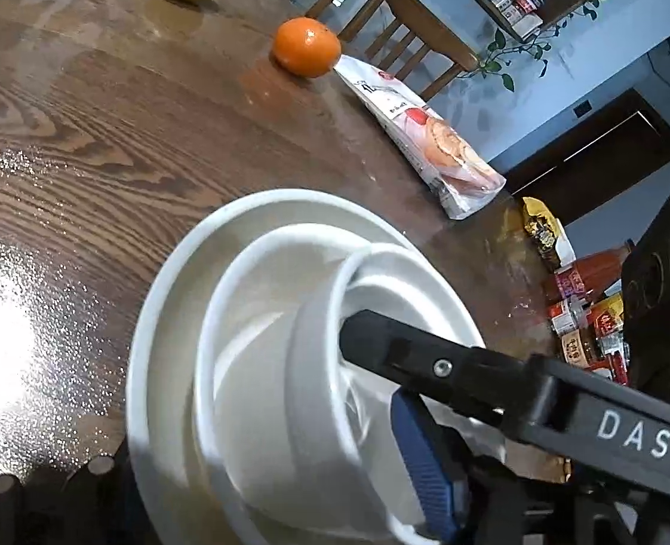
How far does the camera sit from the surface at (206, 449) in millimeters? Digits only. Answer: 65
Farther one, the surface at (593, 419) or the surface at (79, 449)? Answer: surface at (79, 449)
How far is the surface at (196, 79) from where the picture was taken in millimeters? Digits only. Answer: 199
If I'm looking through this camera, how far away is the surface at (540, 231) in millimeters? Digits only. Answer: 601
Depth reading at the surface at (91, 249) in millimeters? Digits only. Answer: 113
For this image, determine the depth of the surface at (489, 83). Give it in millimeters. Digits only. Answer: 1208
